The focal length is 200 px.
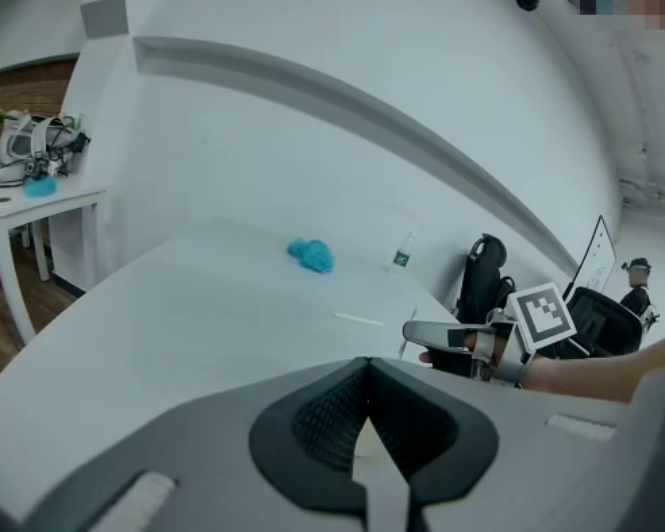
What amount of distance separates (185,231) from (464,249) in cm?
153.5

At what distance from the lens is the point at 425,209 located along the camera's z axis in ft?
3.628

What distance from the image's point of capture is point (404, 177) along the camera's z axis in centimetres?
102.3

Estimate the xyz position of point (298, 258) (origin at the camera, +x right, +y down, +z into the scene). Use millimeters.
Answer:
(-123, -26, 730)

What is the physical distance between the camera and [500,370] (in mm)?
148

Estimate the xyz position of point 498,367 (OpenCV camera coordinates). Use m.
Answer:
(0.161, 0.105, 0.151)

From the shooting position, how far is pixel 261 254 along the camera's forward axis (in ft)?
2.177

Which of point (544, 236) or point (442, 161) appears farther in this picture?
point (544, 236)

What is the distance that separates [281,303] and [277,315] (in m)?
0.046

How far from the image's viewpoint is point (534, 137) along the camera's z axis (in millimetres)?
828

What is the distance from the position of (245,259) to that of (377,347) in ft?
1.427

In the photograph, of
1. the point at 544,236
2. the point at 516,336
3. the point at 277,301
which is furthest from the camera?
the point at 544,236

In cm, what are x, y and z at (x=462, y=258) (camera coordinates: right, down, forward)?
(92.7, -5.3, 127.3)

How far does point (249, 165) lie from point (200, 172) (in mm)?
258

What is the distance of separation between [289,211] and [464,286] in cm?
121.3

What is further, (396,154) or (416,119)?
(396,154)

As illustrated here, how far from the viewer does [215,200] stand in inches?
38.26

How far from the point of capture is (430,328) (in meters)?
0.214

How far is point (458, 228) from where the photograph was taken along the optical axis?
1178 mm

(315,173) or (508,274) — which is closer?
(315,173)

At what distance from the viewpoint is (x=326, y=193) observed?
3.348 feet

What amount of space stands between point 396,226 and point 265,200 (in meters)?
0.729

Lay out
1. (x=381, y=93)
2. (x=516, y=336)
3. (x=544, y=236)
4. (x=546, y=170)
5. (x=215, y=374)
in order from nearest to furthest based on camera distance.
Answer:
(x=516, y=336), (x=215, y=374), (x=381, y=93), (x=546, y=170), (x=544, y=236)
